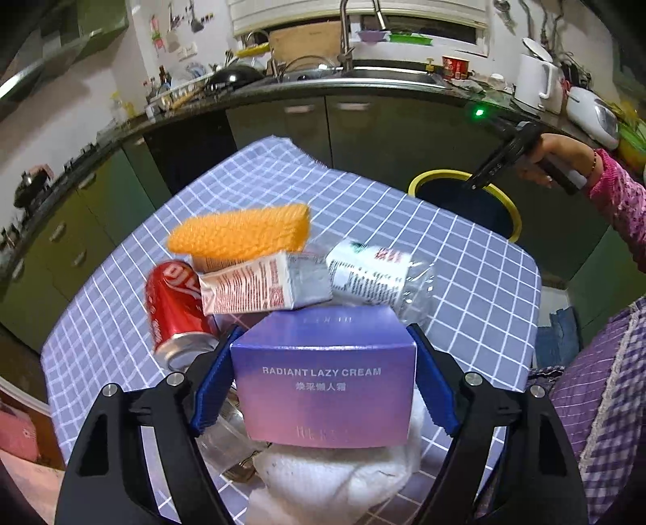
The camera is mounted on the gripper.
1. please estimate depth for the white tissue at column 335, row 477
Roughly is fine.
5 inches.
2. Taking depth into account, what's the distance between the red can at column 172, row 307 and the spot at column 465, row 250? Roughly is fine.
13 inches.
3. What depth would a depth sensor at the camera report for the small carton at column 263, row 289? Roughly is fine.
7 inches.
4. which is nearer, the spot at column 445, row 274 or the purple cream box at column 323, row 384
The purple cream box at column 323, row 384.
5. How far are the spot at column 352, row 336 and the purple cream box at column 323, row 384 from each other? Roughly is fine.
1 inch.
6. camera to the blue checked cloth at column 464, row 283 longer than camera to the red can at column 172, row 307?
Yes.
7. depth from camera for the spot at column 350, row 472
Roughly is fine.
5 inches.
8. Camera-wise, the spot at column 524, row 331 or the spot at column 465, row 250, which is closer?
The spot at column 524, row 331.
